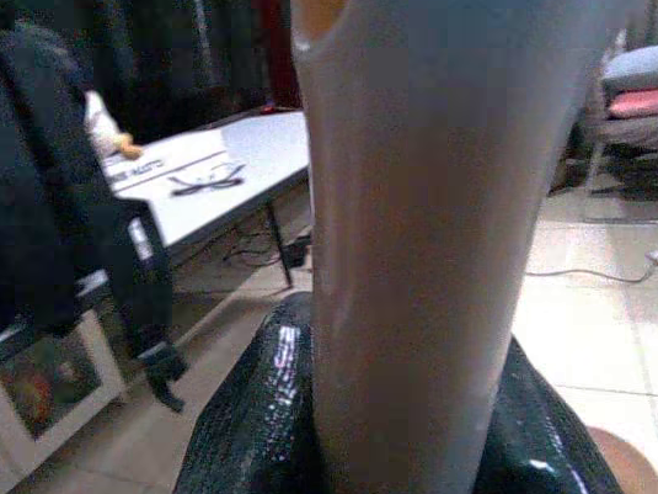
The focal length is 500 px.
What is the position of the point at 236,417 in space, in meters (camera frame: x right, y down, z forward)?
(-0.011, 0.020, 0.060)

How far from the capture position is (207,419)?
6.5 centimetres

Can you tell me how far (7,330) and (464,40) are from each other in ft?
1.777

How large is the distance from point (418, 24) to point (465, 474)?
1.93 inches

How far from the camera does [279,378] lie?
62mm

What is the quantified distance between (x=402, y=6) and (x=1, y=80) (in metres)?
0.473

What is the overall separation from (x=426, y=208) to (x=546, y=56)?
20 mm

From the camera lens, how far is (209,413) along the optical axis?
65 millimetres

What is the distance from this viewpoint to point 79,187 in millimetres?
463

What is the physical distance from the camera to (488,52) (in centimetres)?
5.1

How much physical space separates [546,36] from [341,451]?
5.0cm

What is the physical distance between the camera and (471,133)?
55mm

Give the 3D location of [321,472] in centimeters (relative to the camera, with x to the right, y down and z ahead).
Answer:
(-0.1, 2.7, 5.9)

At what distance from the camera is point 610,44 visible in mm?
58

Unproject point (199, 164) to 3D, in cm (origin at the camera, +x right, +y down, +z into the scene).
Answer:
(-27.6, -17.6, 108.2)

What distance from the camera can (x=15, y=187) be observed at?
0.424 m

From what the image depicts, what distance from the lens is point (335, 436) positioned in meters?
0.057
